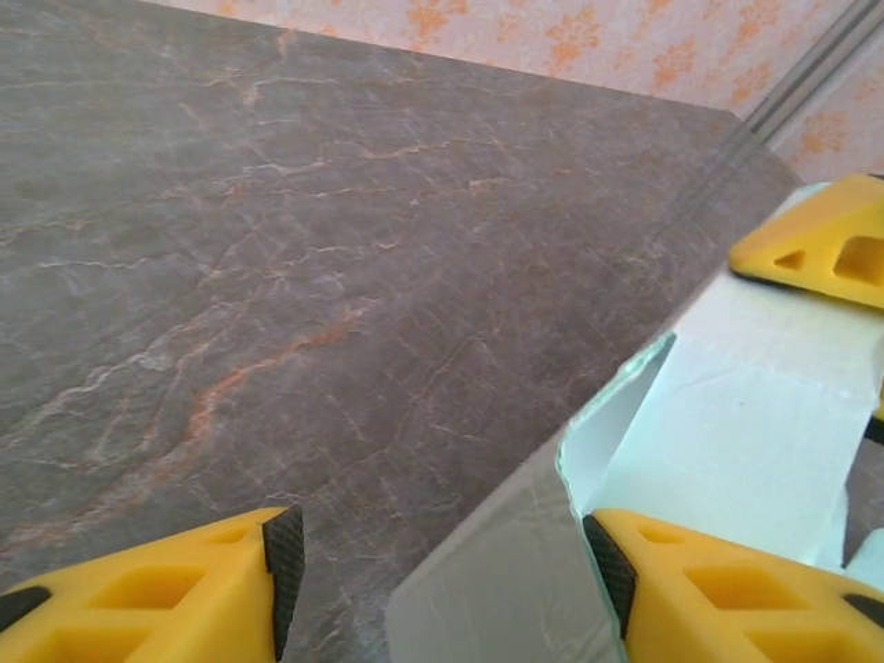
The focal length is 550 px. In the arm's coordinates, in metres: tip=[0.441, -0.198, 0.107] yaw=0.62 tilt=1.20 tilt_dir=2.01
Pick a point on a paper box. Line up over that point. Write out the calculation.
Paper box: pixel (746, 430)
Spot straight below the gripper: (315, 642)
Error right in the picture ≈ 0.053 m
Error up in the picture ≈ 0.020 m
Picture right, in the arm's axes = (cos(yaw), sin(yaw)) = (cos(0.62), sin(0.62)) = (0.814, 0.581)
Picture up, in the arm's axes = (-sin(yaw), cos(yaw)) = (-0.581, 0.814)
Move = error right × picture right + error up × picture up = 0.053 × (0.814, 0.581) + 0.020 × (-0.581, 0.814) = (0.032, 0.047) m
Target = tip + move = (0.441, -0.198) + (0.032, 0.047) = (0.473, -0.151) m
Length of the move = √(0.032² + 0.047²) = 0.057 m
Lined up to begin with (within 0.02 m)? 0.057 ≥ 0.02, so no
